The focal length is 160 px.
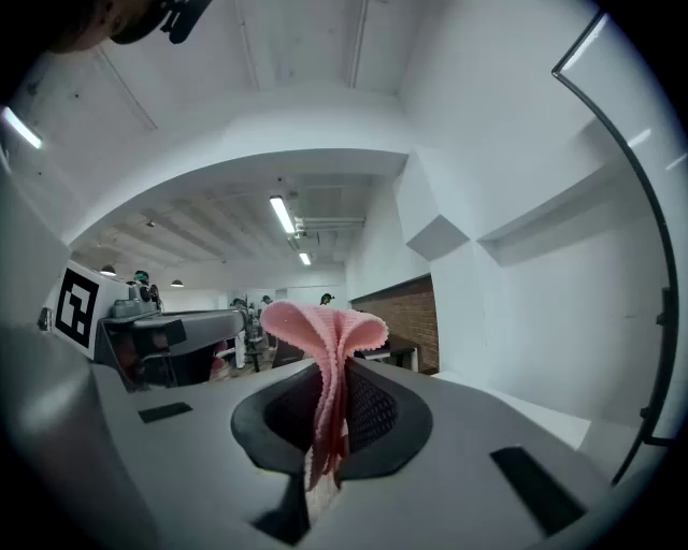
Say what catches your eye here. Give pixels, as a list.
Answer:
- cloth (329, 345)

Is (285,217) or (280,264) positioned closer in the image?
(285,217)

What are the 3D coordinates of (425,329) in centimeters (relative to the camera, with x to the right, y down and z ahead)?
(79.6, 51.2, 147.1)

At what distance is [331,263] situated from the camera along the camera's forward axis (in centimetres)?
529.9

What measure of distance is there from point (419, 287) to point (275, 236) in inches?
161.41

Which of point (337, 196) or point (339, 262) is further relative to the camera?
point (339, 262)

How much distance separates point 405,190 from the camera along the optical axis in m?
1.02

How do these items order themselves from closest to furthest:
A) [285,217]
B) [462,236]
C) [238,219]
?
[462,236] < [285,217] < [238,219]

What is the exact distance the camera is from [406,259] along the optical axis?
1532mm

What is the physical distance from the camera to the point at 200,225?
2946mm

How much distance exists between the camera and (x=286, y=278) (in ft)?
16.62

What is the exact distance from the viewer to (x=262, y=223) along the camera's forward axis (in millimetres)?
3673

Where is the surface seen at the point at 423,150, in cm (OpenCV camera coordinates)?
(49.0, -78.9, 80.6)

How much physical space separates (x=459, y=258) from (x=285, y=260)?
5.09 metres

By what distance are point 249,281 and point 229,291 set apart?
2.554ft

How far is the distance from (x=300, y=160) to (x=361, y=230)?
8.156 feet

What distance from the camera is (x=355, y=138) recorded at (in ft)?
2.90

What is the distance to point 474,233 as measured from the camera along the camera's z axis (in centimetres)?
68.8
